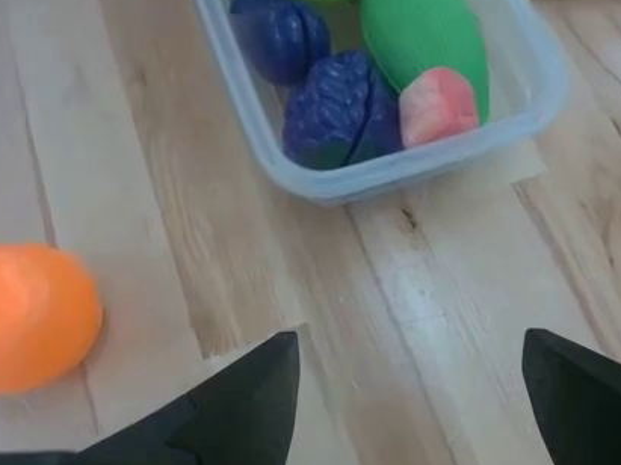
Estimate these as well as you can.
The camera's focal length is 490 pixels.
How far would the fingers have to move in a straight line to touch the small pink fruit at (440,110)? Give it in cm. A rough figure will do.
10 cm
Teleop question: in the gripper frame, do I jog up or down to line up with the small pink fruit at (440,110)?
up
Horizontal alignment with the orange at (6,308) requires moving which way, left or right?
left
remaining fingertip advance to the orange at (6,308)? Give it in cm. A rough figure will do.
4 cm
